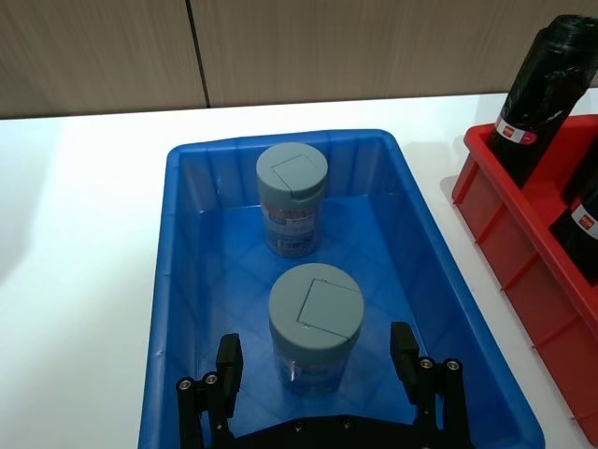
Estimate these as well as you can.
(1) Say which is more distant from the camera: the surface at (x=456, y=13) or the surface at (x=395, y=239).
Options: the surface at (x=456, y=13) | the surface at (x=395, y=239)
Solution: the surface at (x=456, y=13)
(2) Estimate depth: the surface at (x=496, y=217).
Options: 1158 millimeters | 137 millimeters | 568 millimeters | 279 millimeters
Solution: 279 millimeters
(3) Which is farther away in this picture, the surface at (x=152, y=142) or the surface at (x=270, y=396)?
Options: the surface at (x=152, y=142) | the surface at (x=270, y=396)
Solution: the surface at (x=152, y=142)
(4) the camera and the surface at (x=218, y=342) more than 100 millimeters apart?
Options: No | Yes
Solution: Yes
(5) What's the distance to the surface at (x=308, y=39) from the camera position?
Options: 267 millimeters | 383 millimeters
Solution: 383 millimeters
